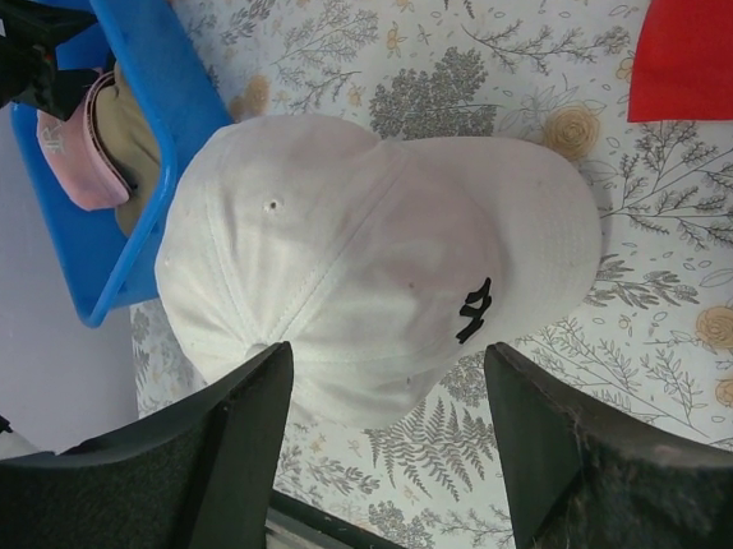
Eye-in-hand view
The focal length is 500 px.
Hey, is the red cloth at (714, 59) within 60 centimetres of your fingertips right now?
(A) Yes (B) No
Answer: A
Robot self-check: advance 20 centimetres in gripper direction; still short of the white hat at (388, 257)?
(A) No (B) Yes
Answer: A
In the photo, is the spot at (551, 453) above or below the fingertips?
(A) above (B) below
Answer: B
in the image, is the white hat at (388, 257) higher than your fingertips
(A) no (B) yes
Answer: B
